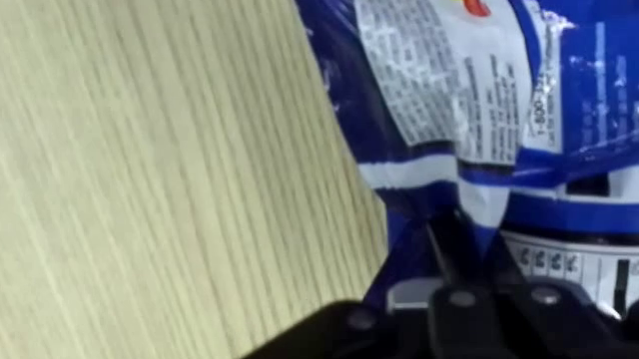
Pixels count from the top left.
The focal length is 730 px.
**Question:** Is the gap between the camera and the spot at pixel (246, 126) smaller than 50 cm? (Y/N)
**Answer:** Y

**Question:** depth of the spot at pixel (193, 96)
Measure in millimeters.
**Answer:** 212

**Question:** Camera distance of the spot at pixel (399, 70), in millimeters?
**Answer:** 150

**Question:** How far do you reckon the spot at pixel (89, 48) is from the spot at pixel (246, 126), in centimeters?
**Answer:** 5

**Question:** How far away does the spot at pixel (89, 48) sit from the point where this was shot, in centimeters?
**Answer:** 20

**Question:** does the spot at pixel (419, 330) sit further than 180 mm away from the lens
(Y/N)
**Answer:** N

